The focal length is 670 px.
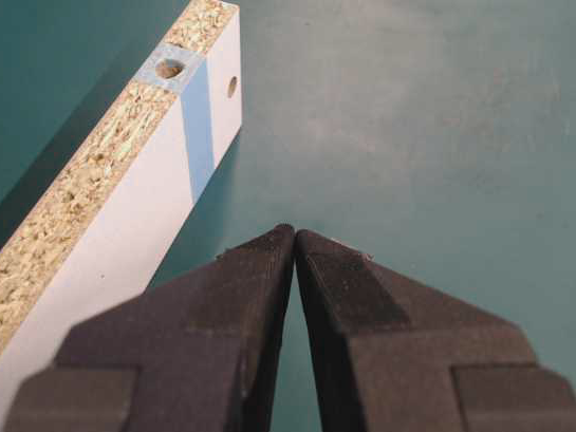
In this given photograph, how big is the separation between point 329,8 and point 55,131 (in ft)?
0.423

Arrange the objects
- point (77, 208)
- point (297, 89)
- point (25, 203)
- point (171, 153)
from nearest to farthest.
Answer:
point (77, 208) → point (171, 153) → point (25, 203) → point (297, 89)

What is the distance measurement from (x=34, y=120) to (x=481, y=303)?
0.557 ft

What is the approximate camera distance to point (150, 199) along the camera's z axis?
0.632 ft

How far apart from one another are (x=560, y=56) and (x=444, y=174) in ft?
0.287

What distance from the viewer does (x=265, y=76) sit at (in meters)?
0.266

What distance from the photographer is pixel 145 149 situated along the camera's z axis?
179 mm

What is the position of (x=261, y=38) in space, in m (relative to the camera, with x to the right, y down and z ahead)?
(-0.011, -0.074, 0.280)

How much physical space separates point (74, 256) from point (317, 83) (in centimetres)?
13.7

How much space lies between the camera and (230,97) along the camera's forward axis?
23.0cm

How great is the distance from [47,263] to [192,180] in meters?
0.072

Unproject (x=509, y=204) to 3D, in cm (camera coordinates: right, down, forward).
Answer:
(7.8, -0.4, 23.6)

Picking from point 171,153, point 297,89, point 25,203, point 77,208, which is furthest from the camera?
point 297,89

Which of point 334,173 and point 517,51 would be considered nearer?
point 334,173

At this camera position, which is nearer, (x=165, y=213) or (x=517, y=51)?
(x=165, y=213)

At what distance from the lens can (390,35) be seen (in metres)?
0.285

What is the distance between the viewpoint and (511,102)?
0.870ft

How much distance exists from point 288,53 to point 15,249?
153mm

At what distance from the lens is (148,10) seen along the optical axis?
287 mm

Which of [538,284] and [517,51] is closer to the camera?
[538,284]

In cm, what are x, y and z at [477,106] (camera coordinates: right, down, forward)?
(7.4, -4.3, 26.3)

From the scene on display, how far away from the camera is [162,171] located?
194mm

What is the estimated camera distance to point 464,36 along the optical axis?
287 mm
